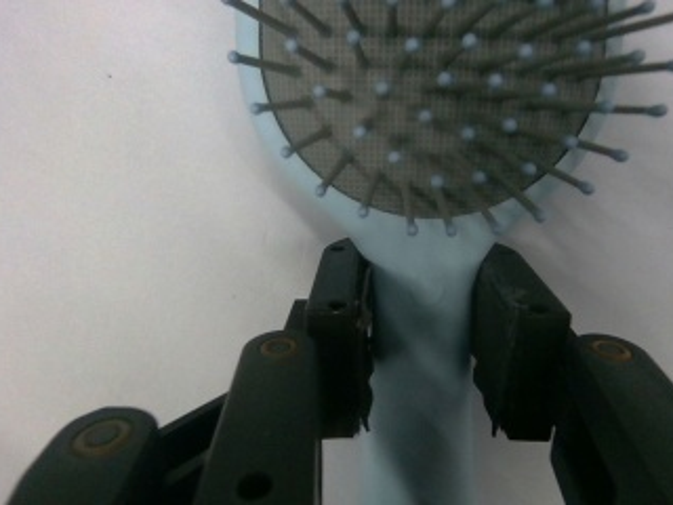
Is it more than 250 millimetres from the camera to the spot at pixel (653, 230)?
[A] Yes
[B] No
B

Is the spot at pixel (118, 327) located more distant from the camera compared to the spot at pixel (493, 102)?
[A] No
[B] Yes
B

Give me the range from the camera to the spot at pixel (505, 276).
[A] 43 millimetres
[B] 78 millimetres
B

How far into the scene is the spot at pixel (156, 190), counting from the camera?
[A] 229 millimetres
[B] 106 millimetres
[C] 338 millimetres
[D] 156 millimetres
B

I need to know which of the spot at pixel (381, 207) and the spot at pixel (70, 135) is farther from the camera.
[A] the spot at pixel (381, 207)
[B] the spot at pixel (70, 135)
B

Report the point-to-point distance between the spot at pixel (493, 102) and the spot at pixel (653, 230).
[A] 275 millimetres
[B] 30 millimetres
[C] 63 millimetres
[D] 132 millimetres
C

